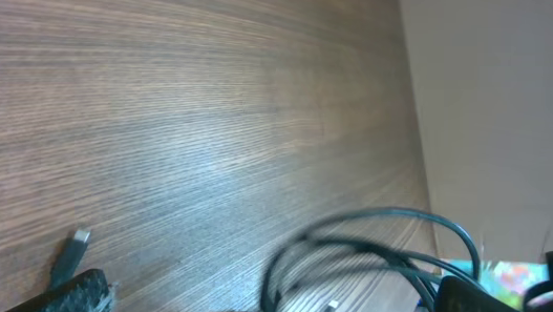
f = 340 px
<question>the depth at the spot at pixel (448, 300)? In cm, please. Reply in plain English.</question>
<answer>Around 8.8 centimetres.</answer>
<question>Given the spot at pixel (81, 85) and the spot at pixel (312, 94), return the one farther from the camera. Reply in plain English.</question>
<answer>The spot at pixel (312, 94) sits farther back.</answer>
<question>Taking depth into account, what's the distance between the spot at pixel (448, 300) and the spot at pixel (123, 29)? In cm, please. Reply in plain English.</question>
<answer>About 26.3 centimetres, straight-line.</answer>
<question>what is distance of the spot at pixel (29, 240) to the camera
In cm, please. Reply in plain English.</question>
<answer>Roughly 19.2 centimetres from the viewpoint.</answer>
<question>By how much does the camera's distance to the spot at pixel (123, 29) exceed its distance to the spot at pixel (15, 22)? In cm, please. Reply in plain English.</question>
<answer>5.3 centimetres.</answer>
